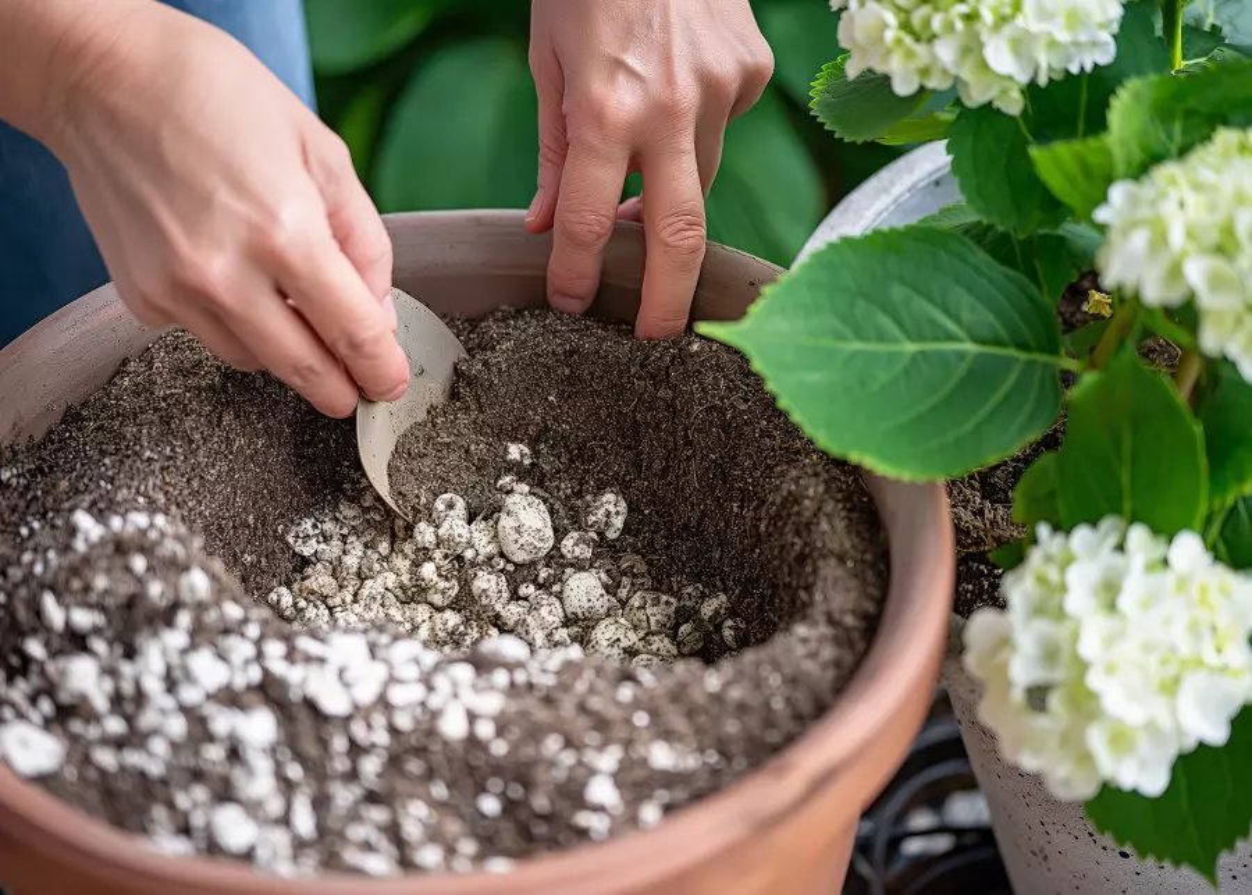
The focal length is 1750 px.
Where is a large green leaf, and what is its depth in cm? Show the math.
Location: (906, 352)
Opposite edges: (703, 325), (1059, 383)
Apparent span = √((1059 − 703)² + (383 − 325)²) = 361 px
Actual span ≈ 12.5 cm
Distance = focal length × actual span / apparent span = 1750 × 12.5 / 361 = 60.6 cm
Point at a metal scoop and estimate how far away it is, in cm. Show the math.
Location: (415, 401)
Opposite edges: (376, 490), (431, 312)
Apparent span = √((431 − 376)² + (490 − 312)²) = 186 px
Actual span ≈ 8.1 cm
Distance = focal length × actual span / apparent span = 1750 × 8.1 / 186 = 76.2 cm
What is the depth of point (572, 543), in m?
0.750
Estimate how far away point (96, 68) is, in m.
0.615
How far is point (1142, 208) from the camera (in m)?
0.564
